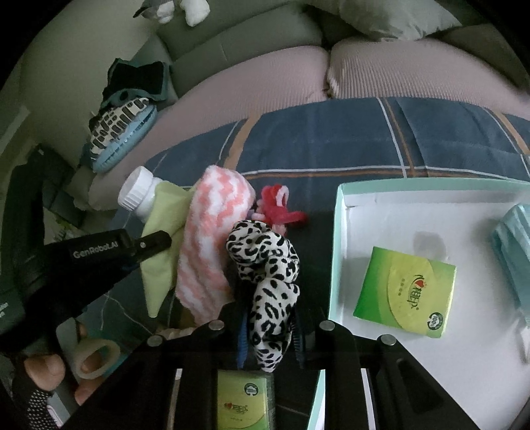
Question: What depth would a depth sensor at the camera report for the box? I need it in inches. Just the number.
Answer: 5.5

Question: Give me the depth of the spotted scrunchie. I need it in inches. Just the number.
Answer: 4.6

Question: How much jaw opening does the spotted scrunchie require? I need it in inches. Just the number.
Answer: 1.1

